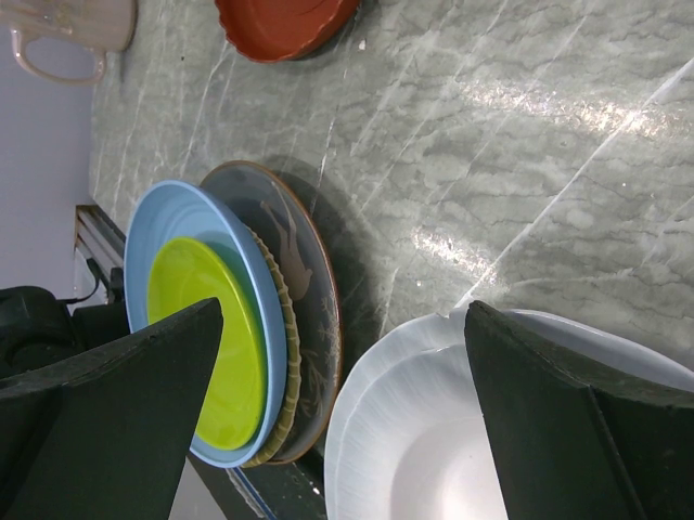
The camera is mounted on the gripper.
Operator: Which is at a greater distance from the camera, the white plate at pixel column 434, row 434 or the dark deer plate at pixel column 298, row 272?
Robot: Between the white plate at pixel column 434, row 434 and the dark deer plate at pixel column 298, row 272, the greater distance from the camera belongs to the dark deer plate.
Operator: How far back from the lens is pixel column 121, row 465?
Robot: The scene depth at pixel column 121, row 465 is 0.088 m.
Operator: Range to the lime green plate at pixel column 236, row 374?
Robot: The camera sees the lime green plate at pixel column 236, row 374 at a depth of 0.286 m.
Operator: Would you say the pale handled cup at pixel column 65, row 33 or pixel column 413, row 61 is farther from the camera?
Robot: Of the pale handled cup at pixel column 65, row 33 and pixel column 413, row 61, the one farther from the camera is the pale handled cup at pixel column 65, row 33.
Operator: camera to pixel column 593, row 408 distance pls
Robot: The estimated depth of pixel column 593, row 408 from the camera is 0.068 m.
Operator: Depth ordering question: pixel column 259, row 234 in front of pixel column 84, row 220 relative to the camera? Return a boolean.
Robot: true
Operator: Measure pixel column 593, row 408 to the white plate at pixel column 434, row 434, straight line.
Robot: Straight-line distance, pixel column 593, row 408 to the white plate at pixel column 434, row 434: 0.124 m.
Operator: What's the depth to pixel column 195, row 152?
Robot: Pixel column 195, row 152 lies at roughly 0.386 m from the camera.
